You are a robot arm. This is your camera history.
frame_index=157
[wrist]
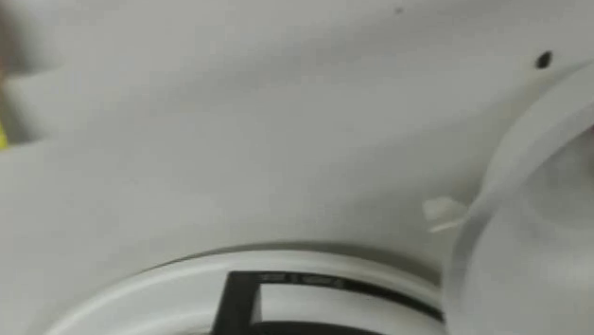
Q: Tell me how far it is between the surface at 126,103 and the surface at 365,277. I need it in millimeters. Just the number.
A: 108
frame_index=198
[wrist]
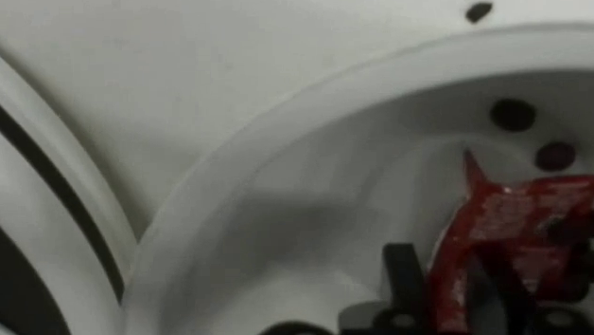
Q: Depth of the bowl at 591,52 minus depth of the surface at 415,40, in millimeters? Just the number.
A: -57
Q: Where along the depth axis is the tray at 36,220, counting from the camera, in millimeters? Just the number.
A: 153
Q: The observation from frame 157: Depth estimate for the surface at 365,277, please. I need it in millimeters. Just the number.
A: 264
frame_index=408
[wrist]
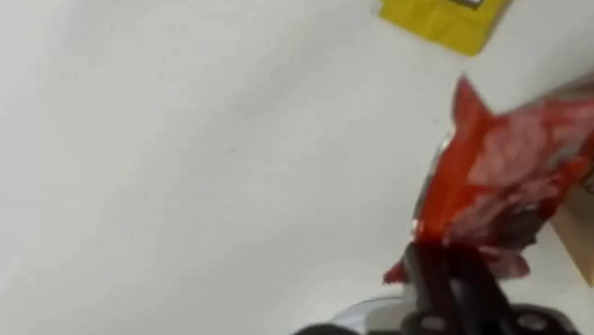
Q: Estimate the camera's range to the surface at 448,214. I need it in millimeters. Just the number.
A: 153
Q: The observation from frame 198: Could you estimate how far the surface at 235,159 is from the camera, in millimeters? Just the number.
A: 116
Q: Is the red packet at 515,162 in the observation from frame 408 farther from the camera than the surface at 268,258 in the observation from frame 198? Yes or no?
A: no
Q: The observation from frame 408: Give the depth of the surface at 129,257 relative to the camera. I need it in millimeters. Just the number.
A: 252
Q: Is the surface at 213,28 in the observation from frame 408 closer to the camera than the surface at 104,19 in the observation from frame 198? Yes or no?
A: no
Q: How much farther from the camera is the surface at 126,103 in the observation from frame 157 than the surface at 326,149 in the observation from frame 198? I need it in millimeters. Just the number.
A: 58
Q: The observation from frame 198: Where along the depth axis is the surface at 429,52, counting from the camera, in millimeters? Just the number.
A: 104
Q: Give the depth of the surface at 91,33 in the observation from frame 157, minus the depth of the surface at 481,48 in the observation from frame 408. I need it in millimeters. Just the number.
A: 36
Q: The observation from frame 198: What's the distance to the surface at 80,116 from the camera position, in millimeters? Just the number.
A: 173
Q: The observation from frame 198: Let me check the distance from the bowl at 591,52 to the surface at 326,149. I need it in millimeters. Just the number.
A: 81
